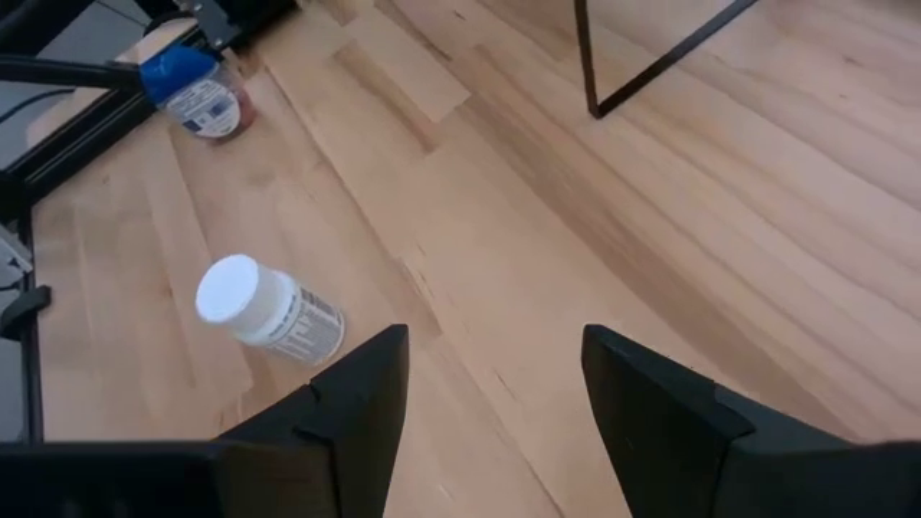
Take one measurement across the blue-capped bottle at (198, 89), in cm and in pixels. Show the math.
True size ≈ 6.8 cm
Edge pixels: (177, 119), (219, 63)
Apparent size = √((219 - 177)² + (119 - 63)²) = 70 px
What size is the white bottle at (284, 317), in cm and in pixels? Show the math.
True size ≈ 9.8 cm
Edge pixels: (203, 277), (338, 345)
Apparent size = √((338 - 203)² + (345 - 277)²) = 151 px
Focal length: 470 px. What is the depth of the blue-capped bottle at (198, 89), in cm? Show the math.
Depth = focal length · true size / apparent size = 470 · 6.8 / 70 = 45.7 cm
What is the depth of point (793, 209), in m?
0.279
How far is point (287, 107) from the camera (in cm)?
48.3
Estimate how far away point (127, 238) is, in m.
0.476
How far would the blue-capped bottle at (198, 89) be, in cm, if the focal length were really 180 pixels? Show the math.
Depth = focal length · true size / apparent size = 180 · 6.8 / 70 = 17.5 cm
